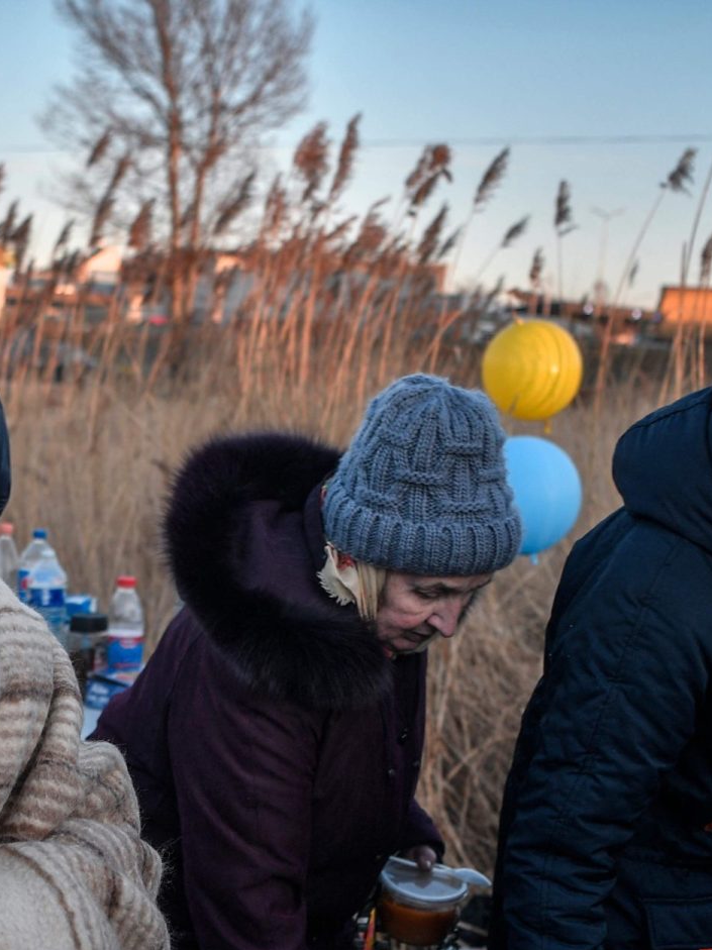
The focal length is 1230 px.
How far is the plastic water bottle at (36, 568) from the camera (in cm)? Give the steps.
Edge pixels: (43, 527), (23, 600)
Actual size: about 29.0 cm
Size in the image = sqrt((43 - 23)^2 + (600 - 527)^2) = 76 px
Distance = focal length * actual size / size in the image = 1230 * 29.0 / 76 = 469.3 cm
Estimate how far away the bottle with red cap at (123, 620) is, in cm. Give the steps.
Edge pixels: (128, 575), (125, 676)
Actual size: about 33.9 cm
Size in the image = sqrt((128 - 125)^2 + (676 - 575)^2) = 101 px
Distance = focal length * actual size / size in the image = 1230 * 33.9 / 101 = 412.8 cm
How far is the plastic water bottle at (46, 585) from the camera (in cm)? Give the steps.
Edge pixels: (46, 529), (52, 632)
Actual size: about 35.5 cm
Size in the image = sqrt((52 - 46)^2 + (632 - 529)^2) = 103 px
Distance = focal length * actual size / size in the image = 1230 * 35.5 / 103 = 423.9 cm
